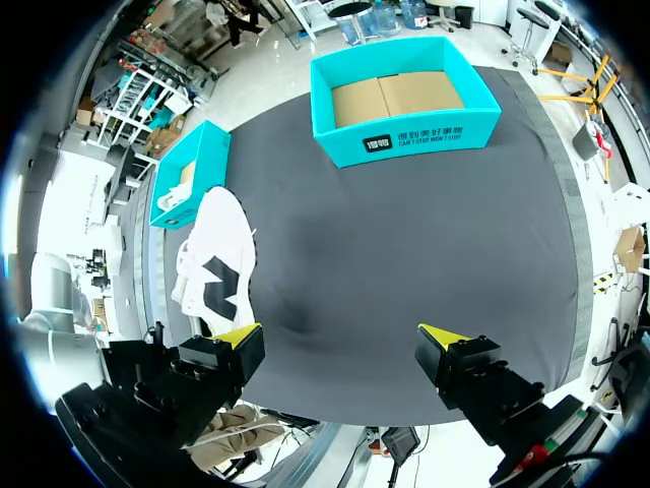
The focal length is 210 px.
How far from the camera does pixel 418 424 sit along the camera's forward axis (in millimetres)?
372

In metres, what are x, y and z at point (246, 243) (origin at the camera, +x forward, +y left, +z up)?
(0.302, 0.144, 0.010)

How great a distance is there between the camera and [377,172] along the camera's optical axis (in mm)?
459

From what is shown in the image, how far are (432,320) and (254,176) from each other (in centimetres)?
60.5

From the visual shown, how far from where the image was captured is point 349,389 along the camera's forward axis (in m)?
0.438

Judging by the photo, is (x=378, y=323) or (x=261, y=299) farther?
(x=261, y=299)

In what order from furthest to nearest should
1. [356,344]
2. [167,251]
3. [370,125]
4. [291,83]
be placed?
[291,83], [167,251], [356,344], [370,125]

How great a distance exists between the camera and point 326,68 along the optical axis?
1.401 feet

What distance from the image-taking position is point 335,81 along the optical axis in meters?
0.484

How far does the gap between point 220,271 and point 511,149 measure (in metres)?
0.657

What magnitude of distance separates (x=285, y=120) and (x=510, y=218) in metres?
0.668

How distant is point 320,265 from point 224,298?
0.245m

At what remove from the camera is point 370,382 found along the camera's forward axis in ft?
1.393

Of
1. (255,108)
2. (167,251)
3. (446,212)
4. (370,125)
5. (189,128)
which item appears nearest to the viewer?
(370,125)

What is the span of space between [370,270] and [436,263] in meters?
0.140

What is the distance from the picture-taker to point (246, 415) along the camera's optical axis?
133.1 cm

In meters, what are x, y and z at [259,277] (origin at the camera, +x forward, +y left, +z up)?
(0.539, 0.218, -0.072)

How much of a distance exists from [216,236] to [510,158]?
0.626 metres

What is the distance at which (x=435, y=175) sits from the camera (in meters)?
0.417

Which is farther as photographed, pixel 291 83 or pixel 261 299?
pixel 291 83

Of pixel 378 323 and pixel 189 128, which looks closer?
pixel 378 323

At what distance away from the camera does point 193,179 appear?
0.487 m

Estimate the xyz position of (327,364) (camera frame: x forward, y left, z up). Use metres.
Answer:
(0.461, 0.033, -0.274)
